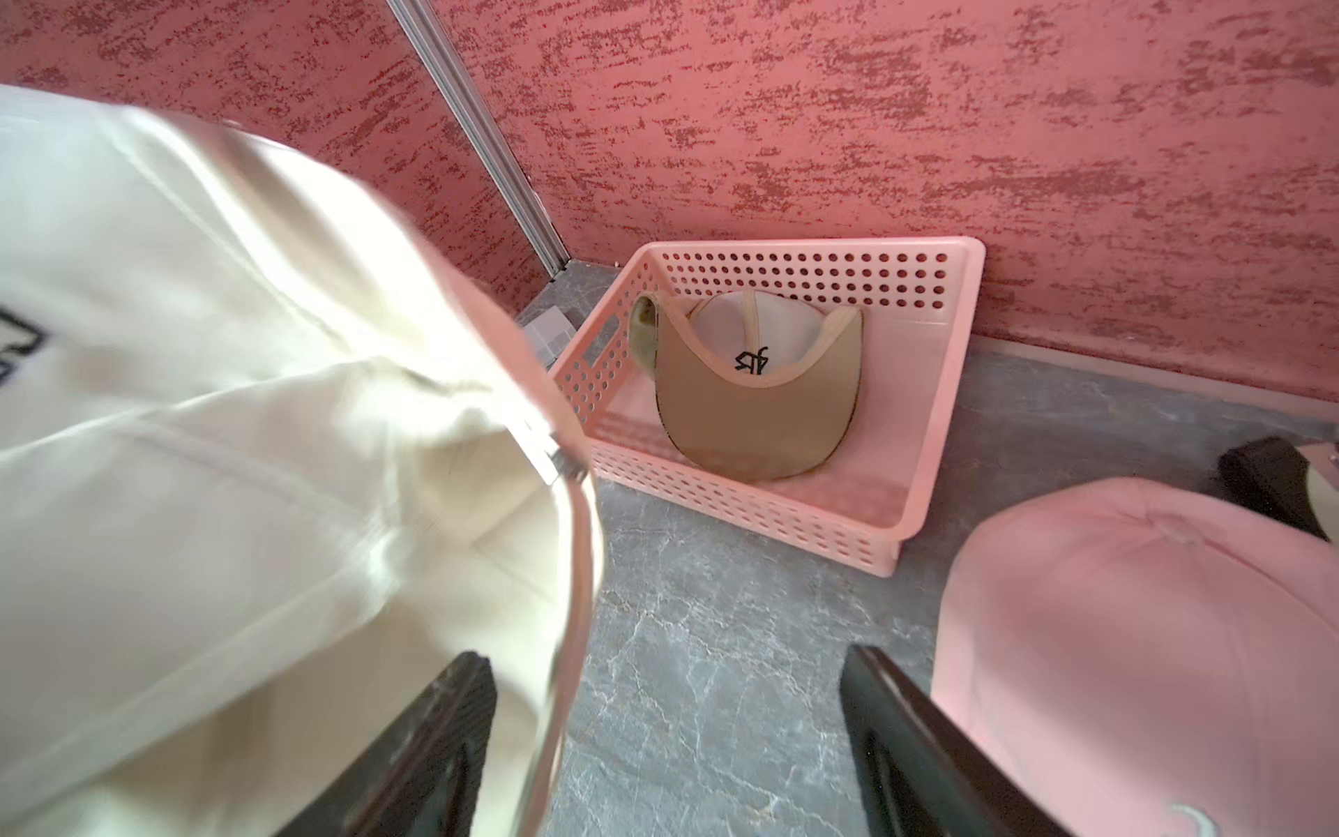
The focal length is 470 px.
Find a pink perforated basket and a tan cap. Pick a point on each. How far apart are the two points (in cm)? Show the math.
Pink perforated basket: pixel (881, 492), depth ≈ 35.7 cm
Tan cap: pixel (755, 413), depth ≈ 40.9 cm
Difference across the image ≈ 10.2 cm
Depth difference = 40.9 - 35.7 = 5.2 cm
Straight-line distance = √(difference across the image² + depth difference²) = √(10.2² + 5.2²) = 11.4 cm
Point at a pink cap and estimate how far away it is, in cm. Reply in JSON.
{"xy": [1137, 655], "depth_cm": 18.4}
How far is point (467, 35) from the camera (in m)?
0.57
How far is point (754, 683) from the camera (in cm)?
31.6
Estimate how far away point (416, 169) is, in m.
0.64
